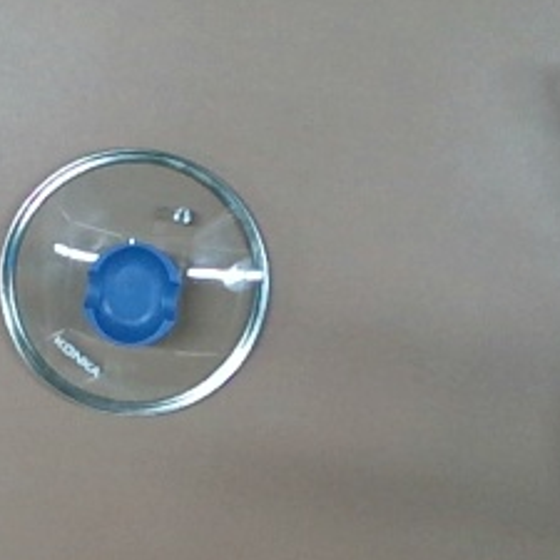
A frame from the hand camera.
What's the distance from my viewpoint to the blue knob, in centimetres? Use a full sentence.
Answer: The image puts the blue knob at a depth of 57.2 centimetres.
Does a 7.3 centimetres opening suffice to grasp the blue knob across its width? (Y/N)
Answer: Y
